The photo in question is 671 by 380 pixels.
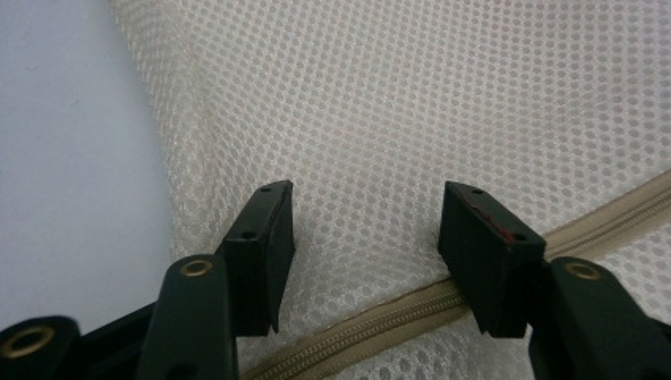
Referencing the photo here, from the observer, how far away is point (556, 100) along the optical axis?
0.145 metres

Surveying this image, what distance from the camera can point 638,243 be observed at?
118 millimetres

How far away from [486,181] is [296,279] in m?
0.080

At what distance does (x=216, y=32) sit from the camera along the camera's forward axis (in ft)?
0.507

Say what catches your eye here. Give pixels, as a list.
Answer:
- zipper [380, 315]
- mesh [442, 95]

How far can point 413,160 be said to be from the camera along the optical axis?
143mm

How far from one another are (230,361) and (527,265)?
0.188 feet

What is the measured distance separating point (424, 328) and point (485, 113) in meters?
0.100

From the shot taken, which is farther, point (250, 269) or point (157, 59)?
point (157, 59)

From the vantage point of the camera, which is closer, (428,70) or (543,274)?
(543,274)

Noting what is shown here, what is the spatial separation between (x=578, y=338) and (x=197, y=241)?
0.093 meters

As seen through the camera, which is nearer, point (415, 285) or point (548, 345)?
point (548, 345)

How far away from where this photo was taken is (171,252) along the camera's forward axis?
0.367ft

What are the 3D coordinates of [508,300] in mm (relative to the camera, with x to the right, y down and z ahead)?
(35, 22, 70)

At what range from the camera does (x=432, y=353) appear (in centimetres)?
9.3

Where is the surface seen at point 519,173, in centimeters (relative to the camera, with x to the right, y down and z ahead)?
(7.2, -0.7, 13.4)

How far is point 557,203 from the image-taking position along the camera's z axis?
0.416 feet

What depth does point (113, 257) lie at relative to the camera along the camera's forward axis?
0.375 feet
